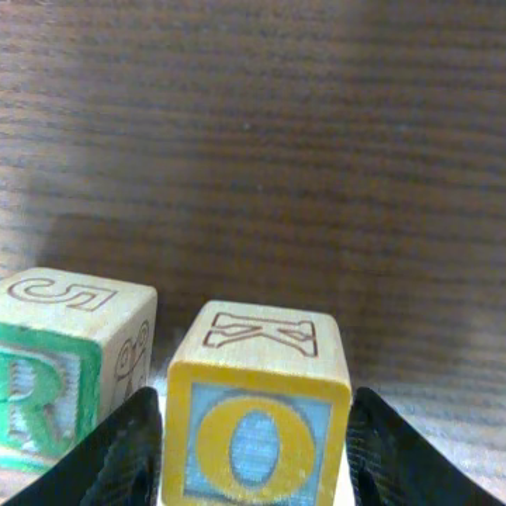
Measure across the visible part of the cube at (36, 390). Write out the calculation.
Real size ~ 4.0 cm
Opposite edges: (28, 470), (49, 269)
Size in the image = sqrt((49 - 28)**2 + (470 - 269)**2) = 202 px
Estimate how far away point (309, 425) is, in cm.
7.3
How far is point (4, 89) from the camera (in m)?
0.096
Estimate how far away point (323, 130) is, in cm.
9.2
